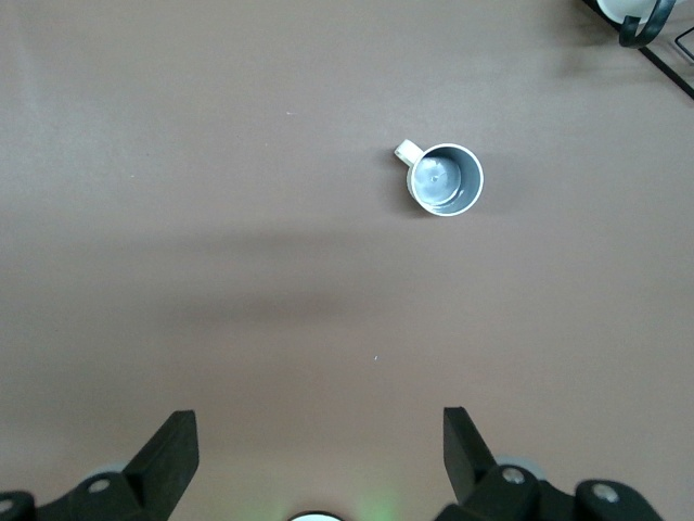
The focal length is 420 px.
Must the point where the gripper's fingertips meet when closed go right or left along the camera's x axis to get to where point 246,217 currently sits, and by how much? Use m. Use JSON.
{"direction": "left", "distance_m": 0.135}

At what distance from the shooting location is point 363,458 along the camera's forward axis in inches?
26.37

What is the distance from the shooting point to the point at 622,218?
570 millimetres

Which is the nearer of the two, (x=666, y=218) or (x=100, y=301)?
(x=666, y=218)

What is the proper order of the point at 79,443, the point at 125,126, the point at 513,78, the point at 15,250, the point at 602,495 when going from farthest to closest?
the point at 79,443 > the point at 15,250 > the point at 125,126 > the point at 513,78 > the point at 602,495

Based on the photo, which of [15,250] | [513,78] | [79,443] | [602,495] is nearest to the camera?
[602,495]

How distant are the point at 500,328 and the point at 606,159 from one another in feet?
0.886

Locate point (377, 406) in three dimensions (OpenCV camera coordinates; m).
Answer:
(0.044, 0.223, 0.648)

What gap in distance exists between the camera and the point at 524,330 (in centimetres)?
61.1

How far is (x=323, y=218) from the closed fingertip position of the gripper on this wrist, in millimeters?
444

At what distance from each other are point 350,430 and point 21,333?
538 mm

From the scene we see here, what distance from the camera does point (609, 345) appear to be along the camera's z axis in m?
0.609

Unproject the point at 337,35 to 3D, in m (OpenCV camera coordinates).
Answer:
(-0.015, -0.292, 0.537)

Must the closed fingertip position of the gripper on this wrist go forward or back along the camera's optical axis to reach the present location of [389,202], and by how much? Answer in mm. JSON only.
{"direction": "forward", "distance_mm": 417}

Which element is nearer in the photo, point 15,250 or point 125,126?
point 125,126

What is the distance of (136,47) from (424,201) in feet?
1.429

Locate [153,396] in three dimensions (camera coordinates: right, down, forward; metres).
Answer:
(-0.313, 0.214, 0.664)

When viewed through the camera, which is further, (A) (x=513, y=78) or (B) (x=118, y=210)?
(B) (x=118, y=210)

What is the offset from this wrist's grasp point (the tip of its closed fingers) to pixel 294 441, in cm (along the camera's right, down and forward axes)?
(-7.8, 22.6, 50.5)

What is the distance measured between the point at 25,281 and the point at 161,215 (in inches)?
9.60

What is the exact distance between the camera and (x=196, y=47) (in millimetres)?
547

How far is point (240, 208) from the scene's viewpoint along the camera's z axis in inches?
23.31

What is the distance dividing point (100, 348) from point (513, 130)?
687 millimetres

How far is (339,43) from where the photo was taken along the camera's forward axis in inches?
21.22

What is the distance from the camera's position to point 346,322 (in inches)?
24.48

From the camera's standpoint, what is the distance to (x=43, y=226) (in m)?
0.610

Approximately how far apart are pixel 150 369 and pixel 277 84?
0.469 m
